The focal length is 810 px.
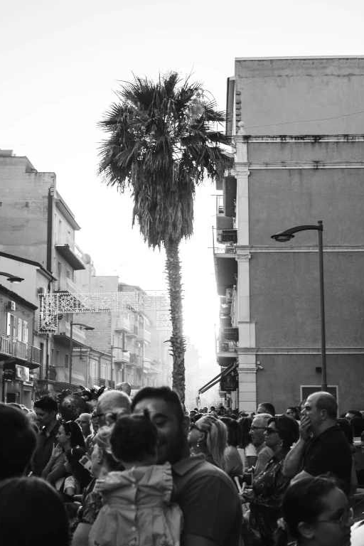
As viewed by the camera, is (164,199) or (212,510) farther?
(164,199)

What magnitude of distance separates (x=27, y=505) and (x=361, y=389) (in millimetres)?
26963

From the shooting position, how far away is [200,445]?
7404 millimetres

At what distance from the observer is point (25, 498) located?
2425 mm

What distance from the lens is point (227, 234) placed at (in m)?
34.7

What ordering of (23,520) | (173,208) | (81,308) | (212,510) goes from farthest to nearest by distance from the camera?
(81,308), (173,208), (212,510), (23,520)

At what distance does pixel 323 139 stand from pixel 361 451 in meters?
20.4

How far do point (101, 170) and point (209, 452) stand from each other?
62.4 feet

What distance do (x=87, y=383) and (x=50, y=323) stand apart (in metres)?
17.2

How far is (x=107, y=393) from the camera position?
6.06 meters

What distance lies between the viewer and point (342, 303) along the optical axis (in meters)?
29.2

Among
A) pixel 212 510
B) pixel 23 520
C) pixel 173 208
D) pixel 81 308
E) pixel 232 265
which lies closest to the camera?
pixel 23 520

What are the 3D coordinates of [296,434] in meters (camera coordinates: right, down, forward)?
(1.15, 1.63, 8.18)

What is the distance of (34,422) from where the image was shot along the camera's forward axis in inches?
415

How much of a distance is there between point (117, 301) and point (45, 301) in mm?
7145

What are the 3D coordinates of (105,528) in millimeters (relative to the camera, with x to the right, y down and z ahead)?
(-327, 1093, 3463)

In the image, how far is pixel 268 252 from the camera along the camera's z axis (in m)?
29.8

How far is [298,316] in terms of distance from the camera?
95.7 ft

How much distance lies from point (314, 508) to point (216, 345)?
3792cm

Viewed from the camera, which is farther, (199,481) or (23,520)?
(199,481)

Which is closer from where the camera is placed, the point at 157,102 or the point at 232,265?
the point at 157,102

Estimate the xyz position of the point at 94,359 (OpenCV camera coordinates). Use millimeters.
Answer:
(-8109, 8043, 75393)

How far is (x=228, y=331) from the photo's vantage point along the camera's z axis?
34127 millimetres
